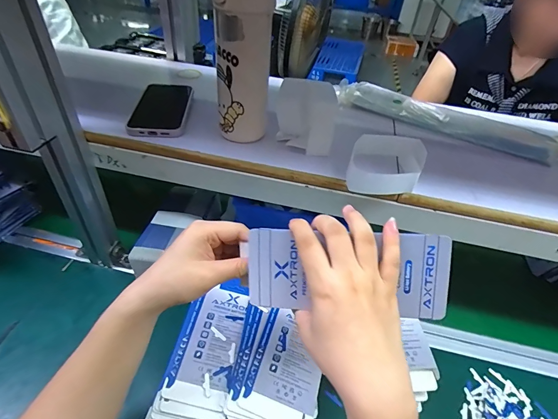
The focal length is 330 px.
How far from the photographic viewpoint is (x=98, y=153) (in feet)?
1.493

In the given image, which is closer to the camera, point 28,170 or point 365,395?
point 365,395

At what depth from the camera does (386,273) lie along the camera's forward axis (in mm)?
278

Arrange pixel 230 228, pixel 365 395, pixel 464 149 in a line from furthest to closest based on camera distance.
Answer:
pixel 464 149 → pixel 230 228 → pixel 365 395

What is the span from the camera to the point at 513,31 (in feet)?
2.746

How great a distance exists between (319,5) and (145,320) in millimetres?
1111

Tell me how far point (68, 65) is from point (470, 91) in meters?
0.968

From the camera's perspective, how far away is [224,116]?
0.424m

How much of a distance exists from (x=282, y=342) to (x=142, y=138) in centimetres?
32.8

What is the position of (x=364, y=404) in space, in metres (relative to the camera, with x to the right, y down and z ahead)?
(0.059, 0.135, 0.228)

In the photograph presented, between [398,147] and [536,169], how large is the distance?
19.7 centimetres

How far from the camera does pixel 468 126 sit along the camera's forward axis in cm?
50.2

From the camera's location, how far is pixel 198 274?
0.998 ft

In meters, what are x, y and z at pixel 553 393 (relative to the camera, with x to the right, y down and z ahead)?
(0.376, 0.252, 0.457)

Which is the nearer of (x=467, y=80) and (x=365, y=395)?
(x=365, y=395)

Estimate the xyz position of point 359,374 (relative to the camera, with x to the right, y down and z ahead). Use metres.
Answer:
(0.057, 0.117, 0.234)

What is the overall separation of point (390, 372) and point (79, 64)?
2.277 ft

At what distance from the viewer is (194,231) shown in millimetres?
315

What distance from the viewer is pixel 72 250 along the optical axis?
1.891 ft

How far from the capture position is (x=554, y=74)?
866 millimetres

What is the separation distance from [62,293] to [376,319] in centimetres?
49.7

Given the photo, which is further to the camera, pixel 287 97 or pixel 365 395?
pixel 287 97

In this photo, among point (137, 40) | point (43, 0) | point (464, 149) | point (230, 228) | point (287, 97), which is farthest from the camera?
point (43, 0)
